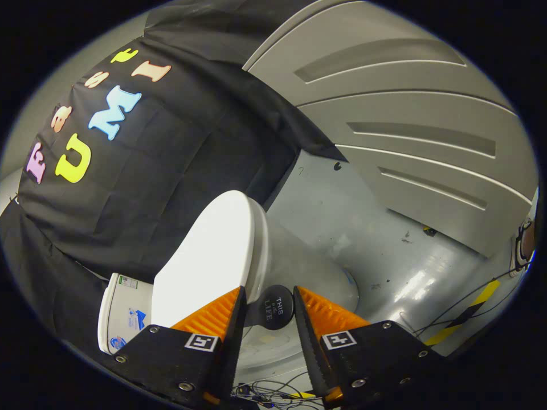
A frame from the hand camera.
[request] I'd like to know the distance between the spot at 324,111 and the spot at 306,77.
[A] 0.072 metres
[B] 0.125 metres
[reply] A
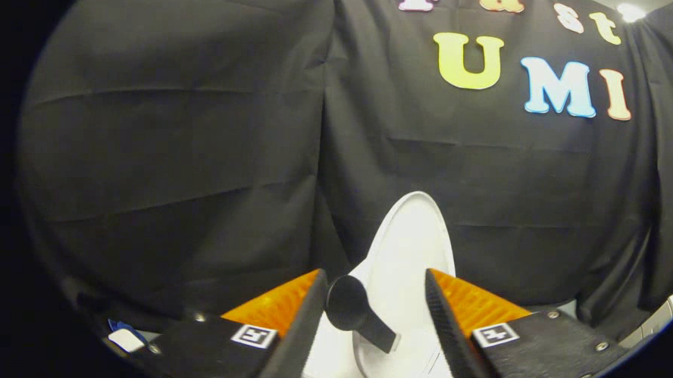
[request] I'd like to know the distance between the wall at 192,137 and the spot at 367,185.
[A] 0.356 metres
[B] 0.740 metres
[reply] B
